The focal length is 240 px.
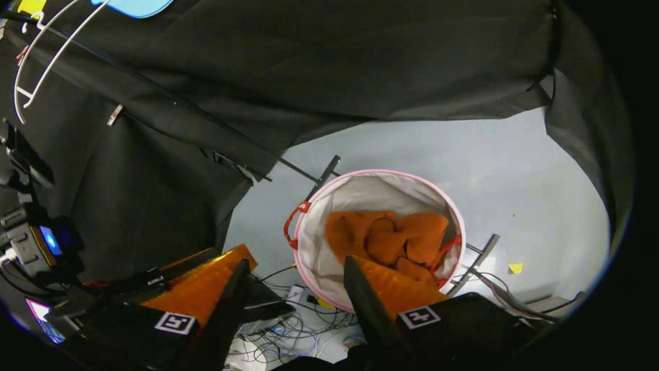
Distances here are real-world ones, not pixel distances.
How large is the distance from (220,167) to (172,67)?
0.678 metres

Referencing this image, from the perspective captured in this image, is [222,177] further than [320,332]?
Yes

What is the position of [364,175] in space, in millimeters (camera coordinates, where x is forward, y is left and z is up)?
(513, -80, 24)

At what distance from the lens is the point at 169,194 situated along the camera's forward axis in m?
1.013

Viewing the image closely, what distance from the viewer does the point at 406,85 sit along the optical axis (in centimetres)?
74.0

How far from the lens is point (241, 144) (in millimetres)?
1046

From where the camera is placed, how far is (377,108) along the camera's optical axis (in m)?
0.934

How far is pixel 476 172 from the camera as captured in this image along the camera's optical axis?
2.401 feet

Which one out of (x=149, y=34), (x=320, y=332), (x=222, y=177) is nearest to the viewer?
(x=149, y=34)

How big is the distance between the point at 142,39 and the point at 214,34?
0.267 meters

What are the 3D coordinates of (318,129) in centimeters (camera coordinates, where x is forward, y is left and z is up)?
(117.2, 5.6, 33.4)

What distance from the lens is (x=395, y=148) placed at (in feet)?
3.192

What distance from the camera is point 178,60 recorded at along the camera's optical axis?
548mm

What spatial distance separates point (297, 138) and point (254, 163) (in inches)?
11.38

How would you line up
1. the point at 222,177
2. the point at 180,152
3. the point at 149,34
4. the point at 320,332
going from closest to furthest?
the point at 149,34
the point at 320,332
the point at 180,152
the point at 222,177

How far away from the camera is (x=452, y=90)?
27.26 inches

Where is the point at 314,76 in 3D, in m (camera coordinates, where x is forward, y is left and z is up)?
(0.774, 0.044, 0.461)

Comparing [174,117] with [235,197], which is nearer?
[174,117]

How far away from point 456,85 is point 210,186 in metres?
1.307

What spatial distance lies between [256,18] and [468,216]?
3.323 ft

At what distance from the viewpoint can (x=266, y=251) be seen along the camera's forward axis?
1.172 metres

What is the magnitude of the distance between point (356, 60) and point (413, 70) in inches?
7.98

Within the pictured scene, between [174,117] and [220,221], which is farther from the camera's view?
[220,221]
